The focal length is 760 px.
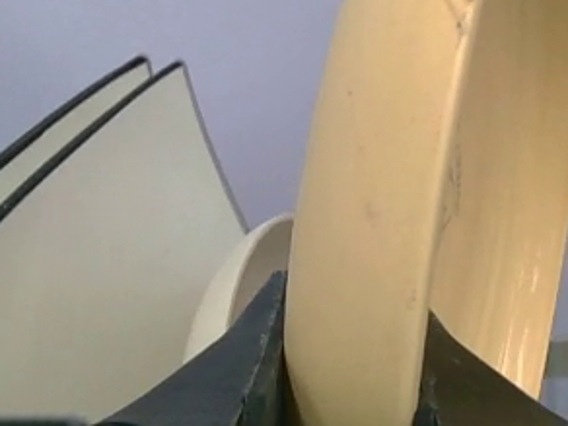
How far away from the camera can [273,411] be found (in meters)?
0.091

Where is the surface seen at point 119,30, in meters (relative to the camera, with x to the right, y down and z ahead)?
(-0.113, -0.127, 0.536)

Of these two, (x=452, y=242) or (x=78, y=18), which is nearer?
(x=452, y=242)

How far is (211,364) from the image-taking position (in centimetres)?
9.8

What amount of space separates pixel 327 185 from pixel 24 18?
0.487 meters

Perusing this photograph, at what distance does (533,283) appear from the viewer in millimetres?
235

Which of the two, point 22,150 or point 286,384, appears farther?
point 22,150

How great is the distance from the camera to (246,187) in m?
0.608

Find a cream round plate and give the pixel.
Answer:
[240, 284]

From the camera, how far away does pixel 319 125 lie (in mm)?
96

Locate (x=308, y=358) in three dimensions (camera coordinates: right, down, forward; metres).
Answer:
(0.003, 0.018, 0.095)

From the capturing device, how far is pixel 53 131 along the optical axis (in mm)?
297

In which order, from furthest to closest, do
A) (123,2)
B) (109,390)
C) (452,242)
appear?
1. (123,2)
2. (109,390)
3. (452,242)

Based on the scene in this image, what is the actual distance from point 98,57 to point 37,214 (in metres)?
0.311

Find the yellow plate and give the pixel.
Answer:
(456, 154)

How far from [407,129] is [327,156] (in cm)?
1.2

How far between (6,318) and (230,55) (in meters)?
0.355

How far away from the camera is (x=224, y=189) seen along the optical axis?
38.0cm

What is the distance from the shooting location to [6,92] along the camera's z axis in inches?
21.64
